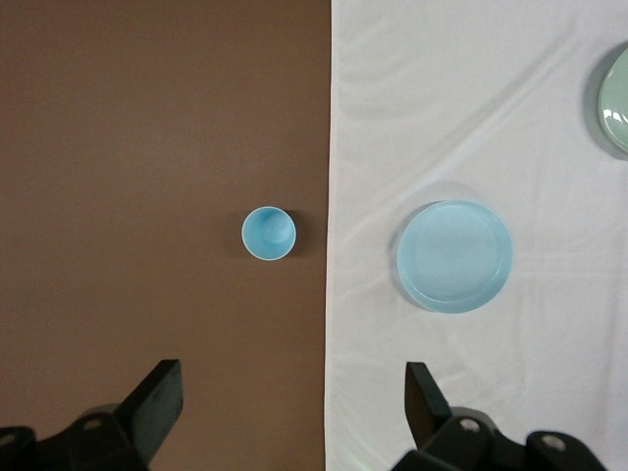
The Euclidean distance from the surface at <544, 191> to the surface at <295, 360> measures 494 millimetres.
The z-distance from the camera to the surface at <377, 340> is 644 millimetres.
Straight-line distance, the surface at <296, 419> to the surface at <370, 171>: 446 millimetres.
